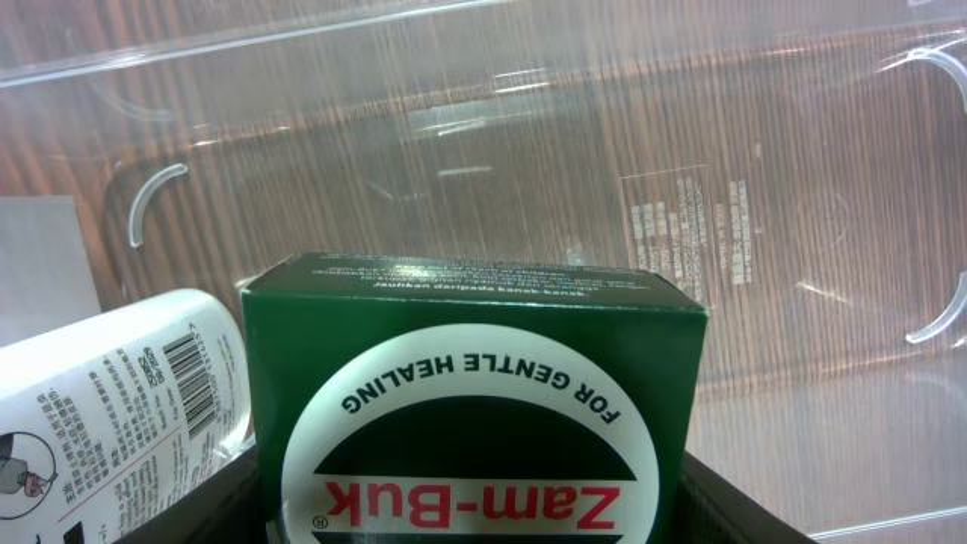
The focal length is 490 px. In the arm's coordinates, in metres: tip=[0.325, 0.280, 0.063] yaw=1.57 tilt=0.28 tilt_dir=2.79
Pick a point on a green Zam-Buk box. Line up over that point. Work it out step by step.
Green Zam-Buk box: at (475, 386)
Spot straight below the gripper: (477, 450)
Error right in the picture ~ -0.002 m
Error up in the picture ~ 0.022 m
Picture right, in the arm's axes = (cos(yaw), sin(yaw)) = (cos(1.57), sin(1.57)) = (0.001, 1.000)
Picture up, in the arm's axes = (-sin(yaw), cos(yaw)) = (-1.000, 0.001)
Move = error right * picture right + error up * picture up = -0.002 * (0.001, 1.000) + 0.022 * (-1.000, 0.001) = (-0.022, -0.002) m
Goal = tip + move = (0.325, 0.280) + (-0.022, -0.002) = (0.303, 0.278) m
Distance to move = sqrt((-0.022)**2 + (-0.002)**2) = 0.022 m
Already lined up (within 0.02 m)? 0.022 >= 0.02, so no
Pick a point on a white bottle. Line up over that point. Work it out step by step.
White bottle: at (126, 402)
Spot straight below the gripper: (477, 450)
Error right in the picture ~ -0.078 m
Error up in the picture ~ 0.001 m
Picture right, in the arm's axes = (cos(yaw), sin(yaw)) = (cos(1.57), sin(1.57)) = (0.001, 1.000)
Picture up, in the arm's axes = (-sin(yaw), cos(yaw)) = (-1.000, 0.001)
Move = error right * picture right + error up * picture up = -0.078 * (0.001, 1.000) + 0.001 * (-1.000, 0.001) = (-0.001, -0.078) m
Goal = tip + move = (0.325, 0.280) + (-0.001, -0.078) = (0.324, 0.202) m
Distance to move = sqrt((-0.001)**2 + (-0.078)**2) = 0.078 m
Already lined up (within 0.02 m)? 0.078 >= 0.02, so no
